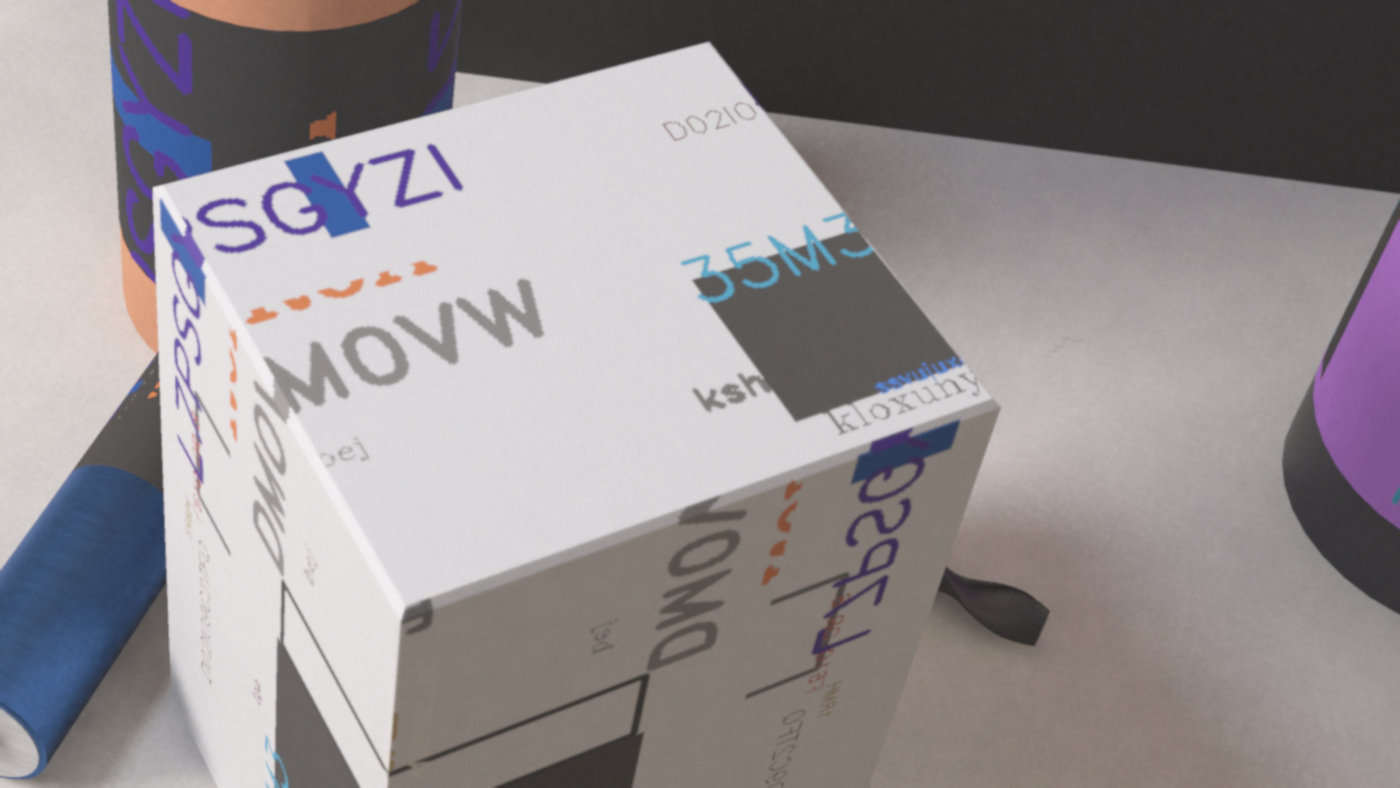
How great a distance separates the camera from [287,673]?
0.841 feet

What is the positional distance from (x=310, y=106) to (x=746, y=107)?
0.07 metres

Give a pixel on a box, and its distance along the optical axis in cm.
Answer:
(549, 451), 23.0 cm

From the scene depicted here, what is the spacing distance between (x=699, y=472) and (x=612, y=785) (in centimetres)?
4.6

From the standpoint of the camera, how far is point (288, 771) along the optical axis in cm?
26.9

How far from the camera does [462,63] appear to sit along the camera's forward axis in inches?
15.75

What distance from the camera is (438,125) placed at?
25.8 centimetres

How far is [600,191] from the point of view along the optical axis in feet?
0.83

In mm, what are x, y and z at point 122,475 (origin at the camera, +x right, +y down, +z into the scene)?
(-74, 10, 313)

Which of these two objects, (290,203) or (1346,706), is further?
(1346,706)

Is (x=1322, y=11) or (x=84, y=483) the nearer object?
(x=84, y=483)

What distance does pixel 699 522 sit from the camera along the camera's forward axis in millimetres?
229

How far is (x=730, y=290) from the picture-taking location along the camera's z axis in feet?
0.81

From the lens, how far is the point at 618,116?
0.862 ft

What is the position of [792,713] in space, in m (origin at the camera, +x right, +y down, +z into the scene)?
(0.010, 0.035, 0.269)

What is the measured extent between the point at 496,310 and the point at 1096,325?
164mm

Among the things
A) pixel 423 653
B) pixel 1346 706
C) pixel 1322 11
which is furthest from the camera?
pixel 1322 11

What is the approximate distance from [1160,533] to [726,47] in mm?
107
